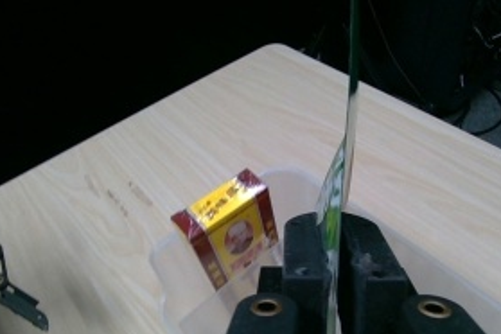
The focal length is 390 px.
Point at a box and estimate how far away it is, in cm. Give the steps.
Position in the image: (227, 225)
Edge pixels: (196, 252), (270, 204)
Size in the image = √((270 - 196)² + (252 - 204)²) = 88 px
Physical size ≈ 5.6 cm
Distance = focal length × physical size / size in the image = 390 × 5.6 / 88 = 24.8 cm
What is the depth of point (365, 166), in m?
0.423
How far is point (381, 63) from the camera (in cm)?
143.5
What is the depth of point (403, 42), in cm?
134.7
